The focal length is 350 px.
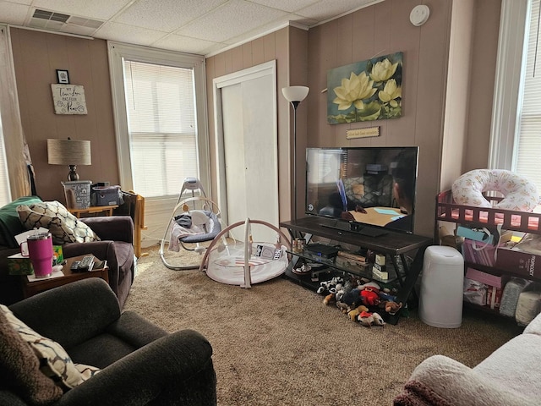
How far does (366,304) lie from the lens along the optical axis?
2.54 metres

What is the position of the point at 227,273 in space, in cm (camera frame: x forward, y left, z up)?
(334, 41, -67)

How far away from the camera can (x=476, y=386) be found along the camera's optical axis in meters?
0.78

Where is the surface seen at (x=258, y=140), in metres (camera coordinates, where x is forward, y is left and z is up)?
(3.98, 0.14, 0.70)

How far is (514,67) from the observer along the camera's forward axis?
2.44 metres

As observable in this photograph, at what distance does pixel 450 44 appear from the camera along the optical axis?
2471 millimetres

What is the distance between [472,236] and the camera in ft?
7.73

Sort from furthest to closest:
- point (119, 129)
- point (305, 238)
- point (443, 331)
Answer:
point (119, 129)
point (305, 238)
point (443, 331)

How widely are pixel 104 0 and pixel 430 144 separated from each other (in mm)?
2811

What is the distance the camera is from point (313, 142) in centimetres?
362

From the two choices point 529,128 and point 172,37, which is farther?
point 172,37

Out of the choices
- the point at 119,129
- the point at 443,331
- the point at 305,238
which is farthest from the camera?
the point at 119,129

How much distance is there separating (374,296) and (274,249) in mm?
1094

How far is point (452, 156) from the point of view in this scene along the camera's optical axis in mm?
2674

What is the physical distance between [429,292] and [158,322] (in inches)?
73.9

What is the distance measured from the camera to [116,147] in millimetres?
4062

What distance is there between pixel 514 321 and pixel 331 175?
1639 mm

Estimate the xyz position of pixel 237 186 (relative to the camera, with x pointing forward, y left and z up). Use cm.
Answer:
(452, 43, 21)

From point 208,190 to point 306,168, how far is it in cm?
203

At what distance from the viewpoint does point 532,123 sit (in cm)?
245

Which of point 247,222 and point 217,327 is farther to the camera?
point 247,222

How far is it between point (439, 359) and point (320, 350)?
1.34 m
